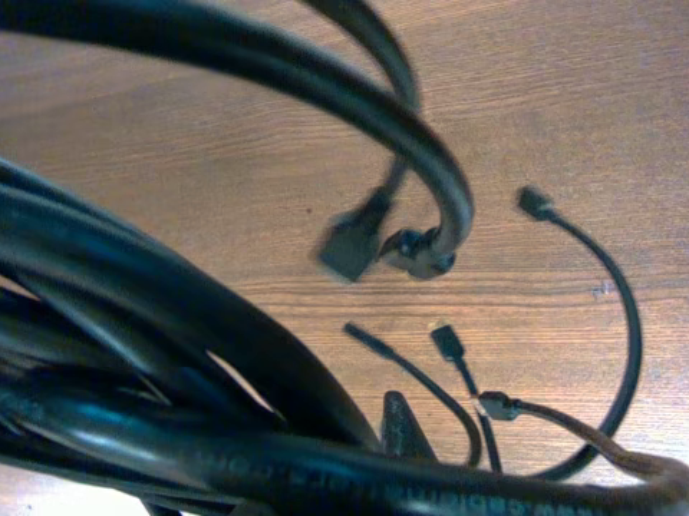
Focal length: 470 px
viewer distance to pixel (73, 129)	55.6 centimeters
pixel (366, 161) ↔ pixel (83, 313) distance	38.5 centimeters
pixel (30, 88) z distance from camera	59.1 centimeters
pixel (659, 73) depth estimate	36.4 centimeters
